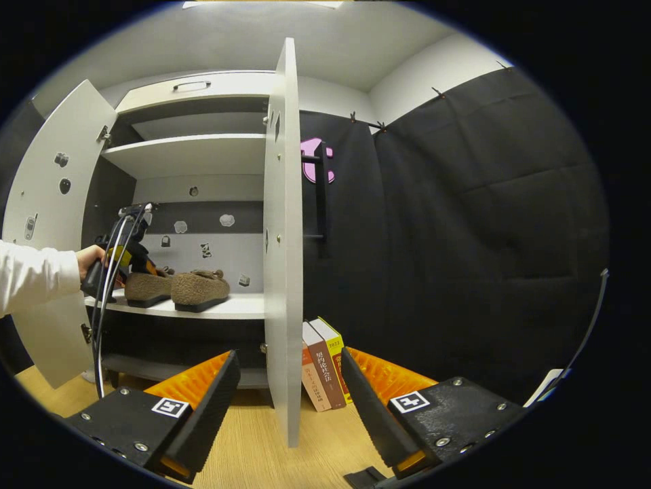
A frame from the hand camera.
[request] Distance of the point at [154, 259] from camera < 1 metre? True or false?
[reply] True.
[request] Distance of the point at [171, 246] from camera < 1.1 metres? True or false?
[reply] True.
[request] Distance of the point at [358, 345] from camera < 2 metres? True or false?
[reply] True.
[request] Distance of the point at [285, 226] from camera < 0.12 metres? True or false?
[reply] False.
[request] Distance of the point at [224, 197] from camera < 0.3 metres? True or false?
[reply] False.
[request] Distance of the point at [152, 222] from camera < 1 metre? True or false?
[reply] True.
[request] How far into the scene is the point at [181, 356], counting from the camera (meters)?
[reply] About 0.394 metres.
